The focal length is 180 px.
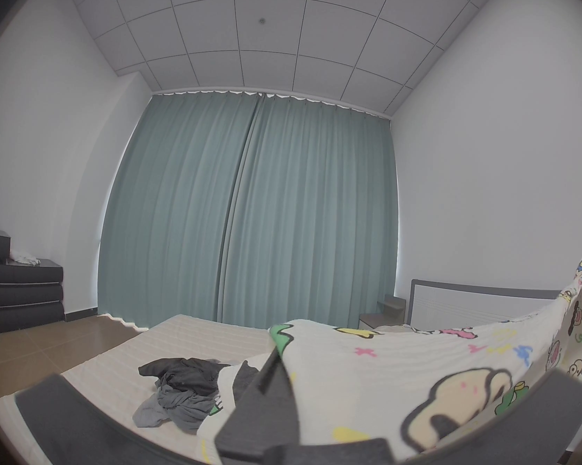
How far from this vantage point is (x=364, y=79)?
4.954ft

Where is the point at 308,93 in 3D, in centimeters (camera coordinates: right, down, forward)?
(18.5, -171.6, 187.0)

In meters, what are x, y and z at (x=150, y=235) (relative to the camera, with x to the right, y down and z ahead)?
(-1.432, 0.036, 1.578)

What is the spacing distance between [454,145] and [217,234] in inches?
85.27

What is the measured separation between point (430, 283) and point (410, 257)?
37.6cm

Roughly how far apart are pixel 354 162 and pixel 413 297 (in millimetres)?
1503

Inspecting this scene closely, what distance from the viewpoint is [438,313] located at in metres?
1.020

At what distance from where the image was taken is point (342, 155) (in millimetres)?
1830

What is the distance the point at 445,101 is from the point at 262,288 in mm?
2369

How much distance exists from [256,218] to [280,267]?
1.639 ft

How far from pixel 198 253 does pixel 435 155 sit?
2322 mm

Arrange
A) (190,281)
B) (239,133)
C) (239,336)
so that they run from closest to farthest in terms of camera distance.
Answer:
(239,336)
(190,281)
(239,133)

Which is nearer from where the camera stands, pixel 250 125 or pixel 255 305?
pixel 255 305

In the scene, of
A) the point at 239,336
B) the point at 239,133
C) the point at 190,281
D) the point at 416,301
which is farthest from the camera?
the point at 239,133

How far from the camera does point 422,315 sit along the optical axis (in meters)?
1.187

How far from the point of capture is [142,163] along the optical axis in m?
1.673

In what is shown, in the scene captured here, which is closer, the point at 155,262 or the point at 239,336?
the point at 239,336

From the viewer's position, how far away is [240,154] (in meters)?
1.748

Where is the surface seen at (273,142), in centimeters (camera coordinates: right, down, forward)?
(-19.8, -95.2, 179.4)

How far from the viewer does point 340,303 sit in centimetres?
160.3

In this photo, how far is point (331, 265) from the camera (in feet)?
5.386

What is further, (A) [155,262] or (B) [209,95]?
(B) [209,95]

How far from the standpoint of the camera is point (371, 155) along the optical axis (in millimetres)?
1865
